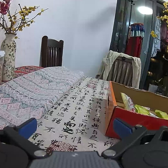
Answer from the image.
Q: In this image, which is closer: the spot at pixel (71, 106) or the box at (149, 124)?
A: the box at (149, 124)
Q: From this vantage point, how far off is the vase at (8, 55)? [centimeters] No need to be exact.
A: approx. 38 cm
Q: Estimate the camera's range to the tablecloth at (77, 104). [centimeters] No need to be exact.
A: approx. 35 cm
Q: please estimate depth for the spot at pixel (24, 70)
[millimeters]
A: approx. 616 mm
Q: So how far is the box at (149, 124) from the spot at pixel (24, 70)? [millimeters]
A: approx. 644 mm
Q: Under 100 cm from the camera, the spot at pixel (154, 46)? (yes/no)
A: no
